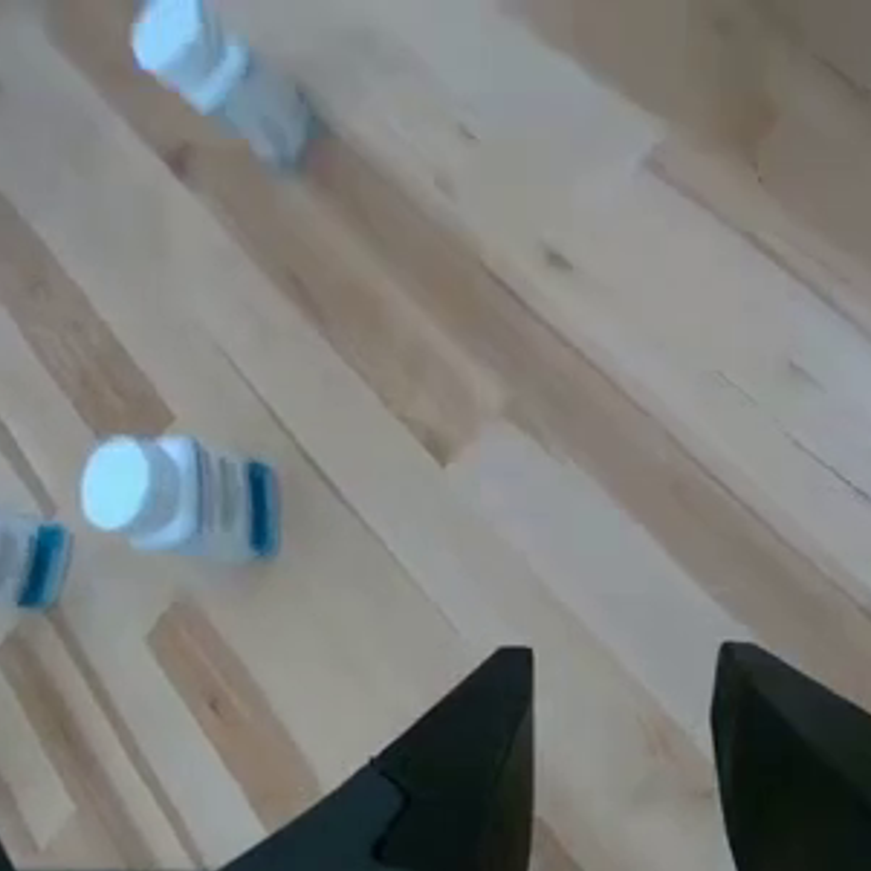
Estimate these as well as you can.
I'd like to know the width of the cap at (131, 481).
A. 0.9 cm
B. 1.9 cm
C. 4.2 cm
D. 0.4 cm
C.
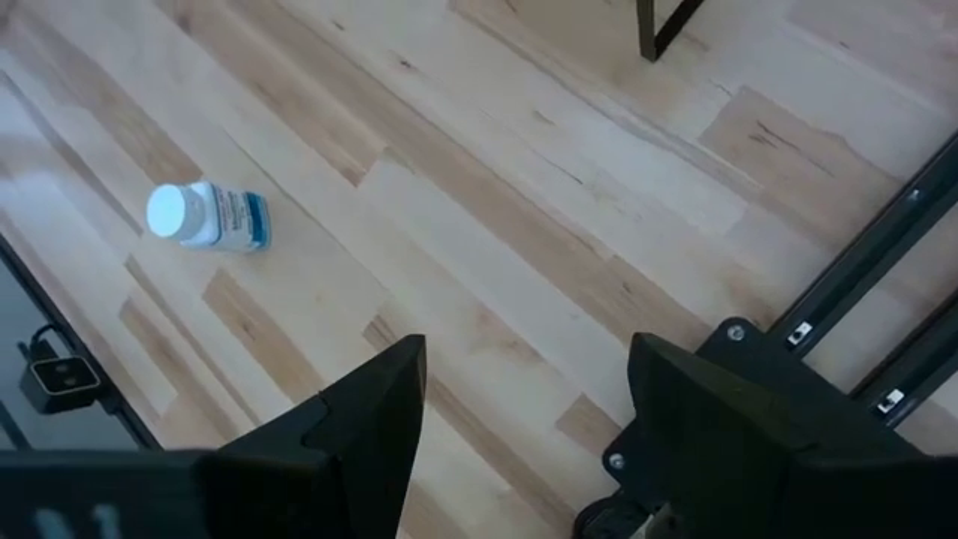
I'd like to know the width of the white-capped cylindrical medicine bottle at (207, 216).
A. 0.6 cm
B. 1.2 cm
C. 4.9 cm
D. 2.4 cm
C.
